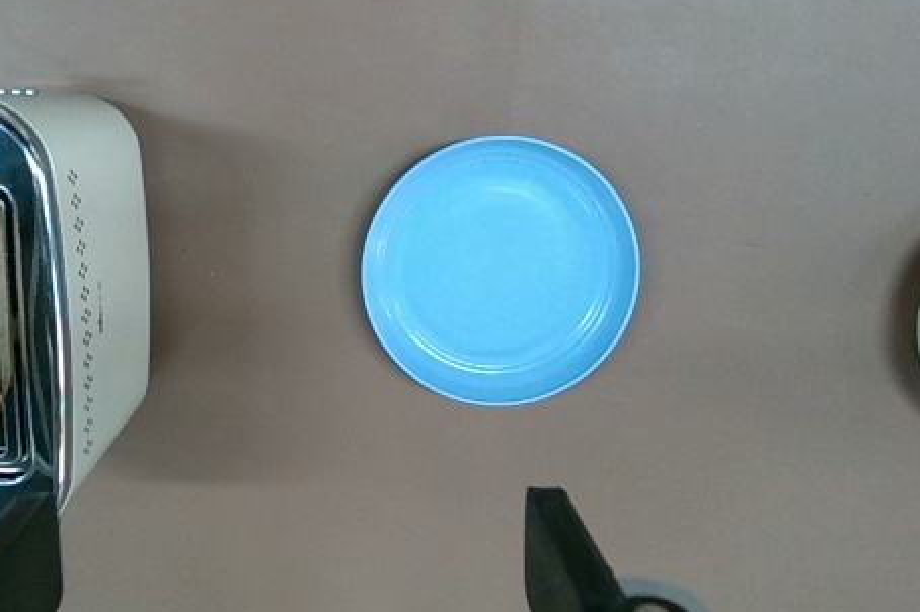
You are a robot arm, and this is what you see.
(1) To set a cup down right next to the toaster, which side of the image should it go on, left or right?
Solution: left
(2) In a left-right flipped copy of this image, is the gripper to the right or left of the toaster?
Solution: left
